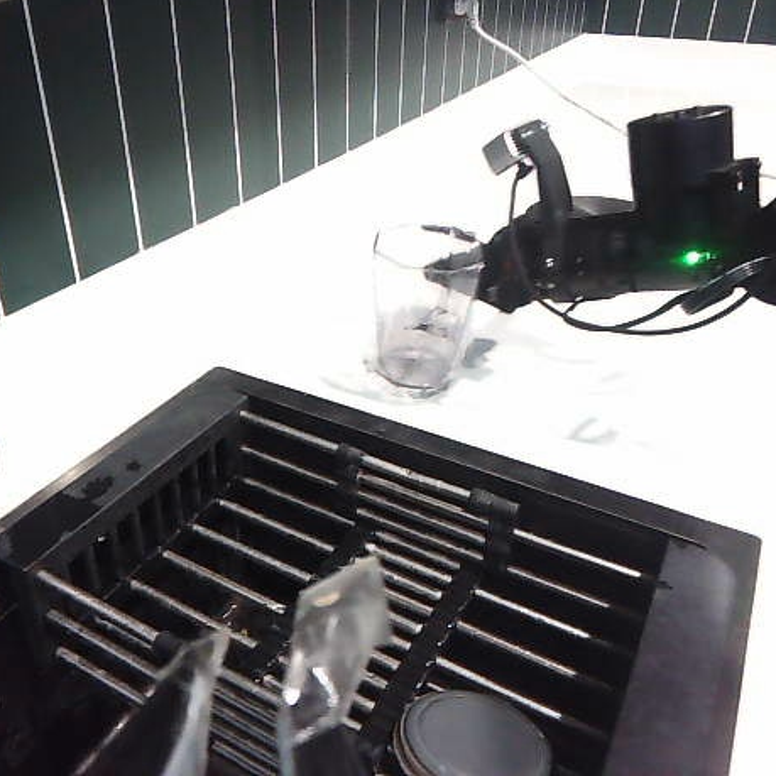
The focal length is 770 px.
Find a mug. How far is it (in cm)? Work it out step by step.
Pixel: (420, 310)
Endpoints: (424, 393), (427, 225)
Size in the image = √((427 - 424)² + (393 - 225)²) = 168 px
Physical size ≈ 12.4 cm
Distance = focal length × physical size / size in the image = 770 × 12.4 / 168 = 56.8 cm
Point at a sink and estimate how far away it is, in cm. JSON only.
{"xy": [710, 558], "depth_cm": 43.0}
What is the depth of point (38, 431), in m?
0.546
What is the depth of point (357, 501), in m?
0.547
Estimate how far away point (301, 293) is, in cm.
75.2
